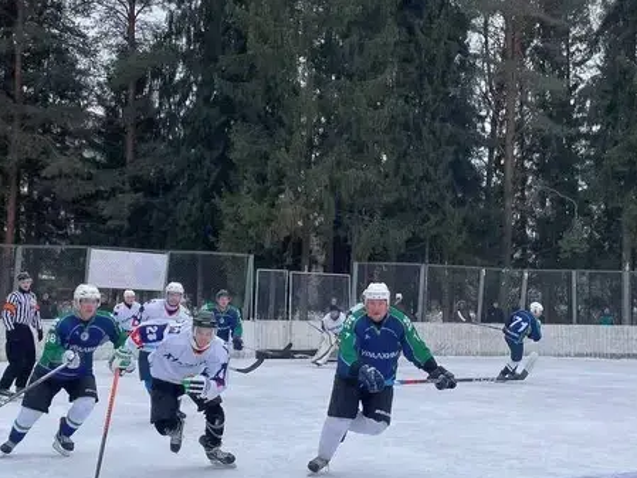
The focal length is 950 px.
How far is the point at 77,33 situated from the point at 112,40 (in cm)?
143

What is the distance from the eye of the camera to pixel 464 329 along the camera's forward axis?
2408 cm

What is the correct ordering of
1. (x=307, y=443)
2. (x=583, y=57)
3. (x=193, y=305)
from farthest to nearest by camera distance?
(x=583, y=57) > (x=193, y=305) > (x=307, y=443)

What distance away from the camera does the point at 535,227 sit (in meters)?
36.4

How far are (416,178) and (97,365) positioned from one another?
639 inches

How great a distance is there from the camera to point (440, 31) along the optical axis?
3368 cm

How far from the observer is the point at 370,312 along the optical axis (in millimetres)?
6739

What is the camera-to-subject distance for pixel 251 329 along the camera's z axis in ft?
69.7

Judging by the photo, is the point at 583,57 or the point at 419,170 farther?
the point at 583,57

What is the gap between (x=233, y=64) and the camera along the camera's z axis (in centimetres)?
3139

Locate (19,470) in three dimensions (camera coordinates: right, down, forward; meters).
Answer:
(-2.18, 1.68, 6.94)

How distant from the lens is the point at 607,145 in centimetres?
3429

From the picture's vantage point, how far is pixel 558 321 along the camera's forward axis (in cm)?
2503

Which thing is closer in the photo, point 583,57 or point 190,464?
point 190,464

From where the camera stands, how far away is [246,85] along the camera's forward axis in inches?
1203

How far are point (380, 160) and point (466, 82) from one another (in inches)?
239

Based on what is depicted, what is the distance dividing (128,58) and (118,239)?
588cm

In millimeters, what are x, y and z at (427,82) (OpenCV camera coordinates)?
(3861, -5501, 33526)

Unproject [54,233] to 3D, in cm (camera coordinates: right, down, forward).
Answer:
(-876, -17, 3202)

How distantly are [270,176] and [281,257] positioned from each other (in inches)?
110

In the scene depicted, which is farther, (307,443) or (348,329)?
(307,443)

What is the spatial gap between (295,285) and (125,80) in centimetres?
1233

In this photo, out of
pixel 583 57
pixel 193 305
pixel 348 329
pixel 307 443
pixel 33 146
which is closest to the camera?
pixel 348 329
